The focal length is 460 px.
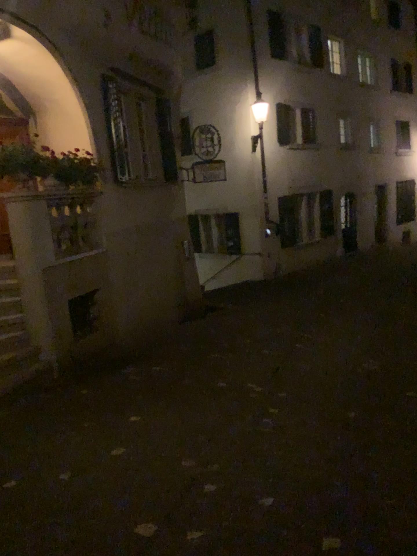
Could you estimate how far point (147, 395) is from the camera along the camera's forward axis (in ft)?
16.1

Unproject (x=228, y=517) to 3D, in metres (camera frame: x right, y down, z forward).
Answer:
(0.12, 1.46, 2.73)

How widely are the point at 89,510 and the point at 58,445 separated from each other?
3.37 ft

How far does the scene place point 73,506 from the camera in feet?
9.54

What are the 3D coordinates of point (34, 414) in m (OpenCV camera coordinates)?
(-1.65, 1.37, 4.39)

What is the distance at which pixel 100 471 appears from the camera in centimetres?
334

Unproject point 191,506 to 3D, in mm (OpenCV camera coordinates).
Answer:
(-103, 1463, 2869)

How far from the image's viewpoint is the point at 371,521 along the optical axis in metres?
2.60

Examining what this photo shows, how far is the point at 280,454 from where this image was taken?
3482 mm

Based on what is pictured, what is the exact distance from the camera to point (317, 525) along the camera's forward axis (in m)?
2.58

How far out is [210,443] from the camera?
3.77m

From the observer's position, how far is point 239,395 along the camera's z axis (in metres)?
4.86

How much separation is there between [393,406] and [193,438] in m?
1.89

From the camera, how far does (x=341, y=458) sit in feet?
11.0
